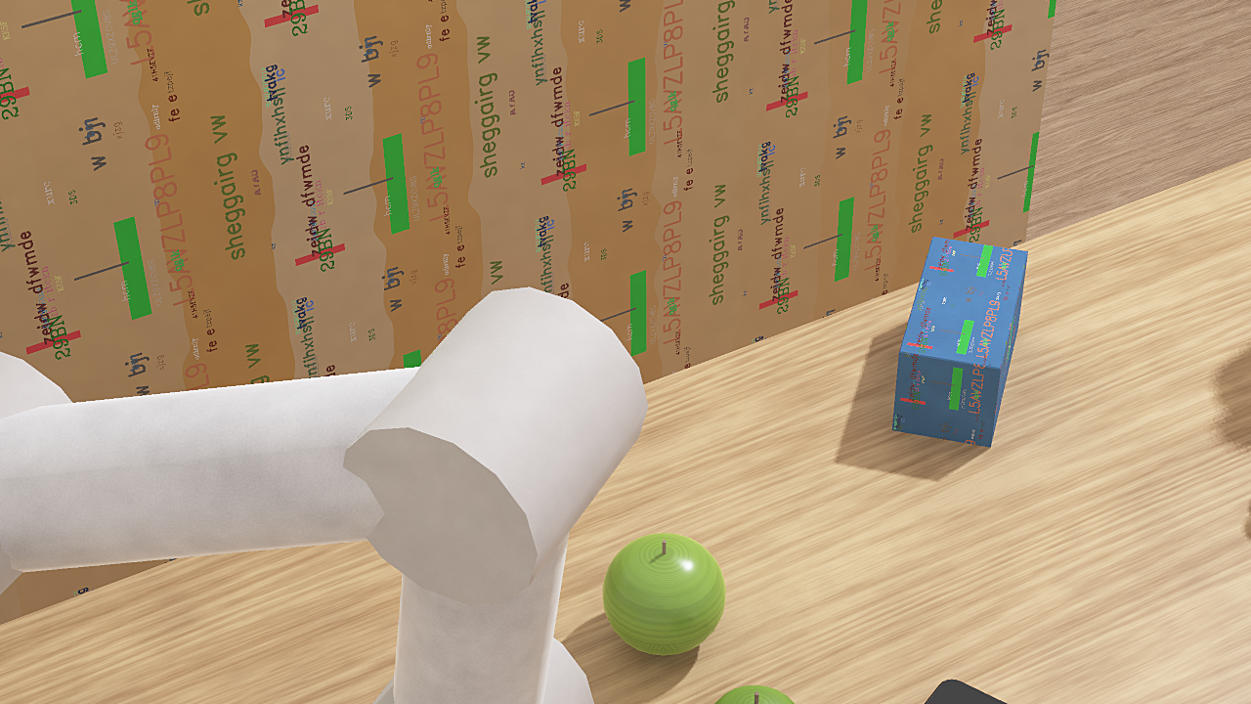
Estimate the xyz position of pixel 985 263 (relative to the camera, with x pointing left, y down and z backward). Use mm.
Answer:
(-253, -62, -1587)

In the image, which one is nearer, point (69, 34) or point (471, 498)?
point (471, 498)

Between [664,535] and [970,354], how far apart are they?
10.42 inches

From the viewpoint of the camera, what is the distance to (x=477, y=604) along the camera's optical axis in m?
1.064

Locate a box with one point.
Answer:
(959, 341)

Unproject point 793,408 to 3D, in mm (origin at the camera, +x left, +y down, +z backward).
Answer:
(-117, 39, -1578)

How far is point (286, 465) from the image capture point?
1.020m

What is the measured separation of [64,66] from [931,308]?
0.626 m

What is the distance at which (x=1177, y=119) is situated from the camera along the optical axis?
3530 millimetres

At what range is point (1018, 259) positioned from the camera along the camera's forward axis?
5.217ft

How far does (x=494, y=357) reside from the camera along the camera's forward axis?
3.328 feet

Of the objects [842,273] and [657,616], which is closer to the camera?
[657,616]

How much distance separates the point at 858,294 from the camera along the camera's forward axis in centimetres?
214.4

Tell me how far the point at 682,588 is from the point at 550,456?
38.0 cm

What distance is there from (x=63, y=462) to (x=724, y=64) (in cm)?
96.3

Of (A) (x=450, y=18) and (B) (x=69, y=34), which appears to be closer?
(B) (x=69, y=34)

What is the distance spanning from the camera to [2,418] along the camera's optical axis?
3.489 feet

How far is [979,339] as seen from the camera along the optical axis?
1.522 metres
